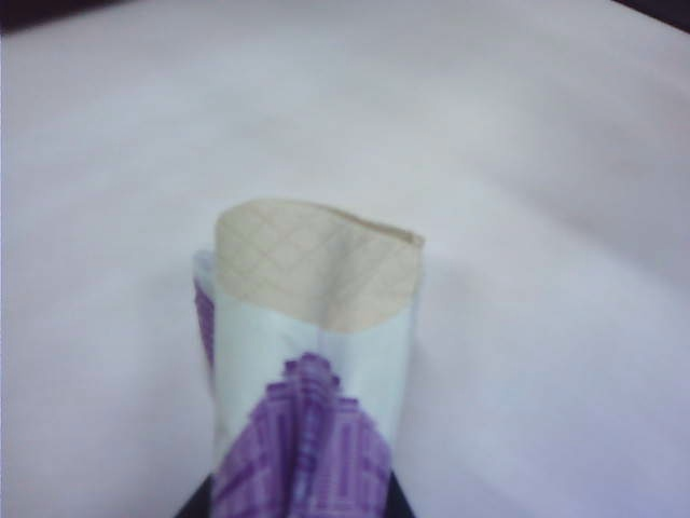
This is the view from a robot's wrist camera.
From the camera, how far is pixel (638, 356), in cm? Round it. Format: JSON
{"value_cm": 14}
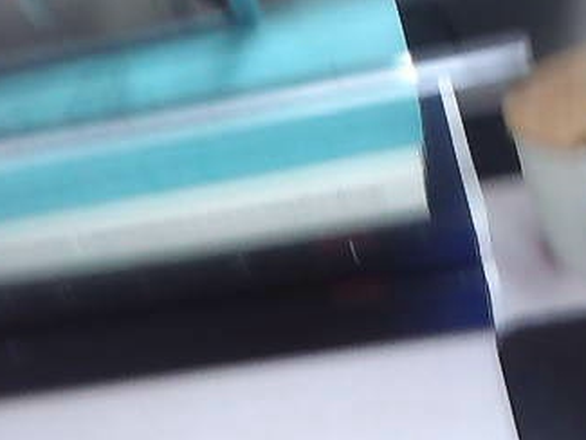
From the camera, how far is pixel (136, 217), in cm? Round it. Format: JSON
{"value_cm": 37}
